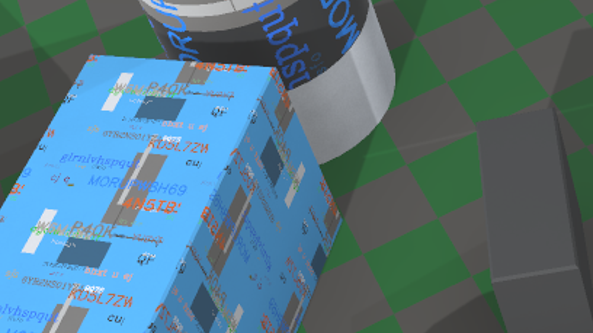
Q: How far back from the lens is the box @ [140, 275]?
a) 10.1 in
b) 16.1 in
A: b
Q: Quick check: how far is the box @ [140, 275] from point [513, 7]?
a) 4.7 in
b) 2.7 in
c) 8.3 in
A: c
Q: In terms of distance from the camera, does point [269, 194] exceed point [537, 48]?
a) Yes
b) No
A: b
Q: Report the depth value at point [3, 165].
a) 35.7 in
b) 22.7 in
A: b
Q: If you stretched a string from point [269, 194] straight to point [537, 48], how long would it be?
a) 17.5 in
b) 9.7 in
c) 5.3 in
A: c
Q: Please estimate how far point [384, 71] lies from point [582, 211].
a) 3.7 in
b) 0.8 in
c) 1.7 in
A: a
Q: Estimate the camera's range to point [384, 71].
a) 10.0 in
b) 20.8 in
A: b
